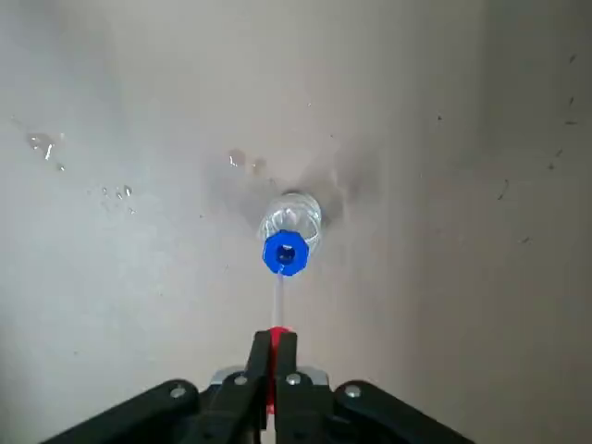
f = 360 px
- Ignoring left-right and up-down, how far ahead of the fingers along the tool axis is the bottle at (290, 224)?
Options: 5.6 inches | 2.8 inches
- 5.6 inches
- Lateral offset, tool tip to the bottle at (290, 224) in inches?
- Right by 0.1 inches
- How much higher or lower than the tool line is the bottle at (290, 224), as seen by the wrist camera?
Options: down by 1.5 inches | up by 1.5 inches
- up by 1.5 inches
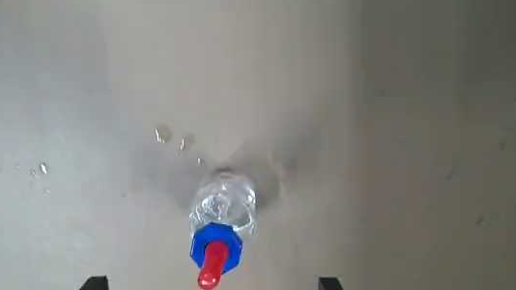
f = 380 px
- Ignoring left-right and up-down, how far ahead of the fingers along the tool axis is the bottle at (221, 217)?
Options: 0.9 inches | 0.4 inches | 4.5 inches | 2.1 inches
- 4.5 inches
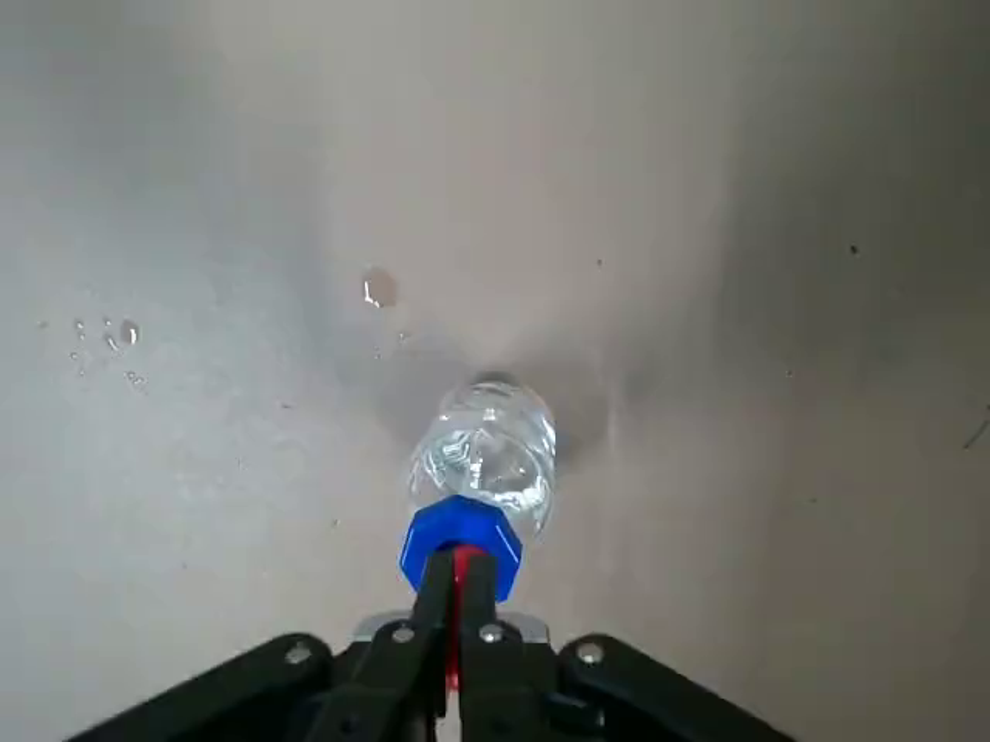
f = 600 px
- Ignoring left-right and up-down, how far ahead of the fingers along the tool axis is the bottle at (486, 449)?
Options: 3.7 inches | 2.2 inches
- 2.2 inches
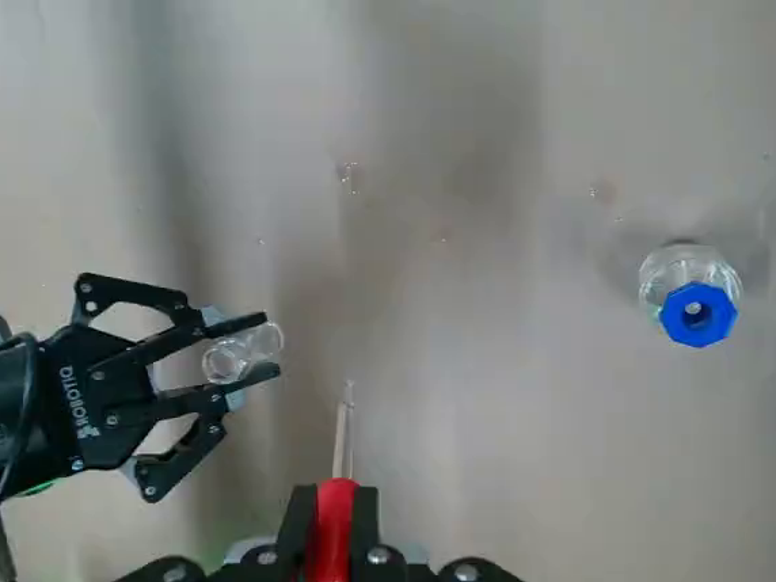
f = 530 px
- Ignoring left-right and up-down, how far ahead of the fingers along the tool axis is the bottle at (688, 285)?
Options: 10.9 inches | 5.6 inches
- 5.6 inches
